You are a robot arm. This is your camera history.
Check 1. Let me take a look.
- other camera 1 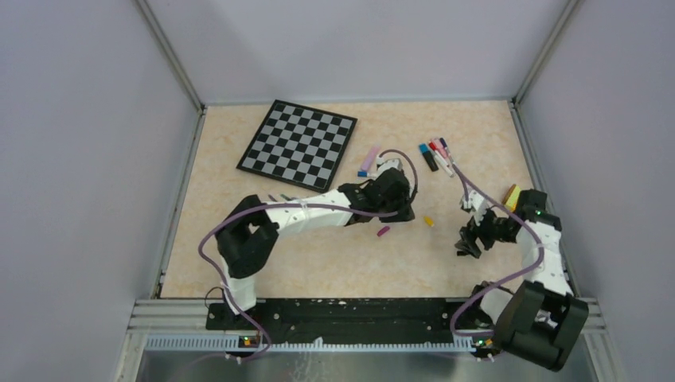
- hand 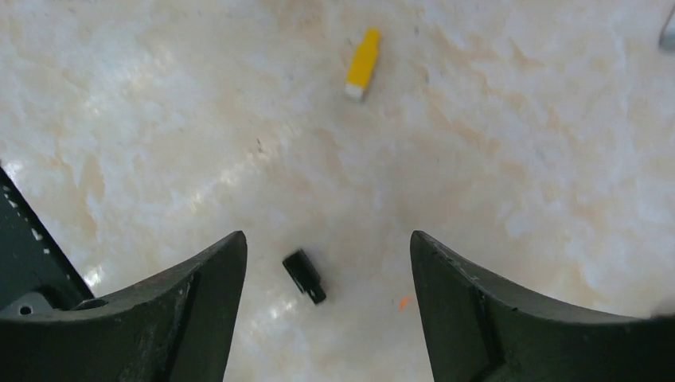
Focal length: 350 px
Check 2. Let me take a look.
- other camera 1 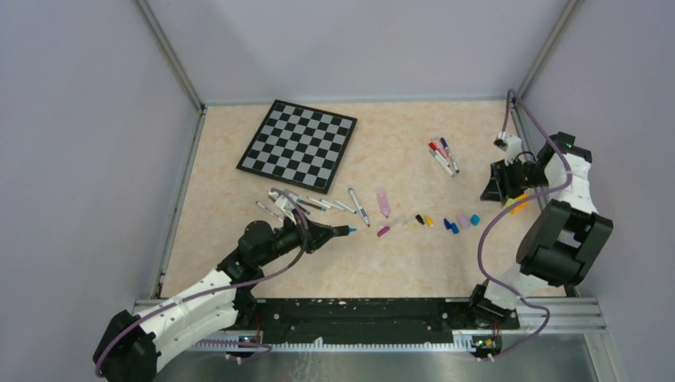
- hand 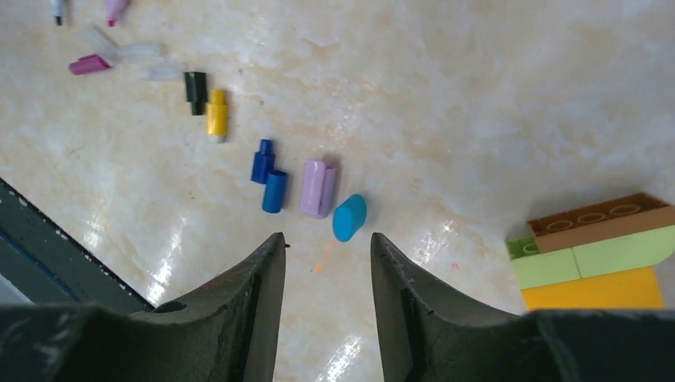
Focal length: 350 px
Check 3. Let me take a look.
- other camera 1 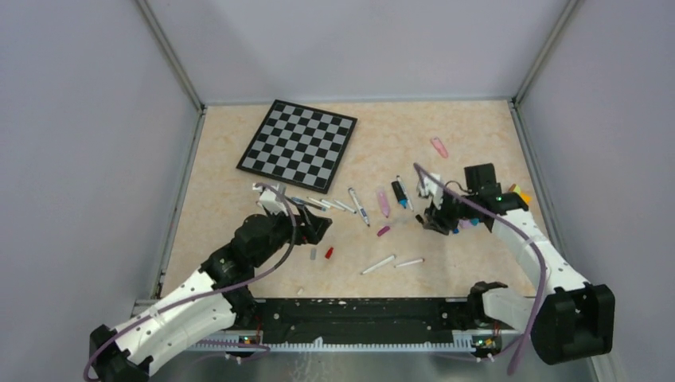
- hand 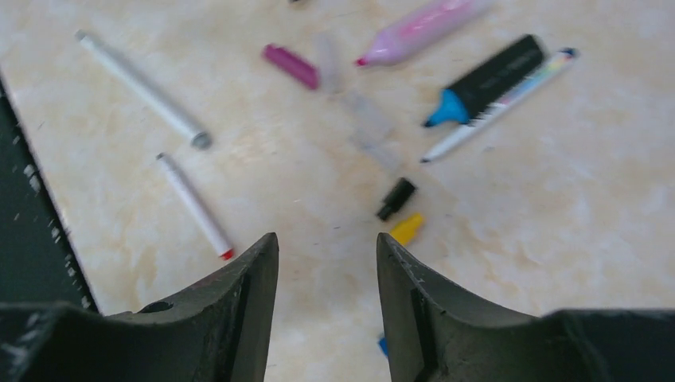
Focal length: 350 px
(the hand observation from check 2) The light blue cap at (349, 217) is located 8.0 cm from the end effector's fingertips.
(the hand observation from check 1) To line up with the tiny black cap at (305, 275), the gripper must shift left.
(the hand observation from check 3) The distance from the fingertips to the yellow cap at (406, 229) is 10.3 cm.
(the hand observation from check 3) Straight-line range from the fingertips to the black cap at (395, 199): 10.0 cm.
